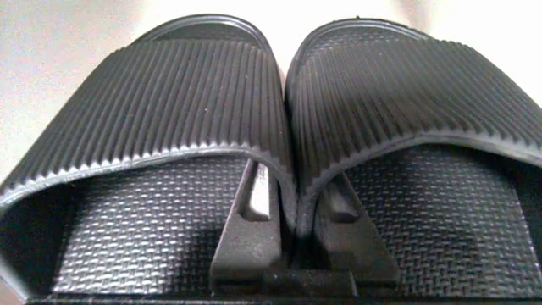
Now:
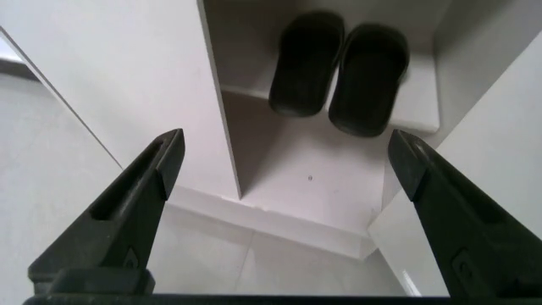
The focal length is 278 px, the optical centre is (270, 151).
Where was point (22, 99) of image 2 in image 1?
out of view
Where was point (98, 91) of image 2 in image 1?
out of view
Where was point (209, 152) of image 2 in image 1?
out of view
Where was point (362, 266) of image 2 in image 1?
out of view
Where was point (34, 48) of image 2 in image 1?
out of view
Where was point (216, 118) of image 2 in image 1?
out of view
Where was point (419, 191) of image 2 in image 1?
on the gripper
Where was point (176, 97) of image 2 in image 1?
out of view
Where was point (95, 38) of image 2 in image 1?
out of view
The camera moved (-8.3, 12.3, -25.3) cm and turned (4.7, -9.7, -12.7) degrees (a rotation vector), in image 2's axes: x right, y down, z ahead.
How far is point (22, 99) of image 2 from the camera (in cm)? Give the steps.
Same point in image 1: out of view, so can't triangulate
Depth ~ 90.8 cm
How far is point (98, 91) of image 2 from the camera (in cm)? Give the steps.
Same point in image 1: out of view, so can't triangulate
Depth ~ 38.3 cm
